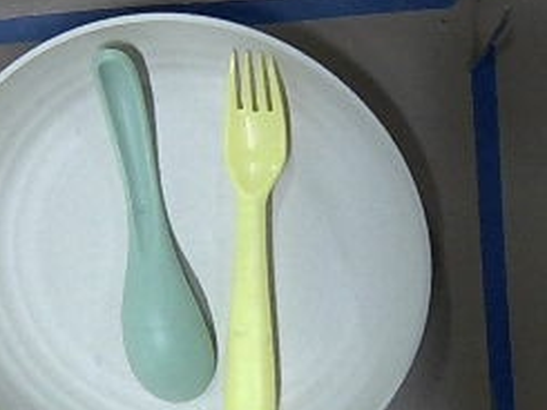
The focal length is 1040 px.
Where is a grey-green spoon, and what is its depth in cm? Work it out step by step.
Position in the image: (161, 317)
Endpoints: (96, 54), (183, 400)
Apparent size = √((183 − 96)² + (400 − 54)²) = 357 px
True size ≈ 15.1 cm
Depth = focal length × true size / apparent size = 1040 × 15.1 / 357 = 44.0 cm
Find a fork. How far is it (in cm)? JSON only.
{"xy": [255, 119], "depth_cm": 41.3}
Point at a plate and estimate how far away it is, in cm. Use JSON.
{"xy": [23, 246], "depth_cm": 43.4}
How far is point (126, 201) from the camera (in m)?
0.431
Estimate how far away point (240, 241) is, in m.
0.427
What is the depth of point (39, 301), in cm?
44.1
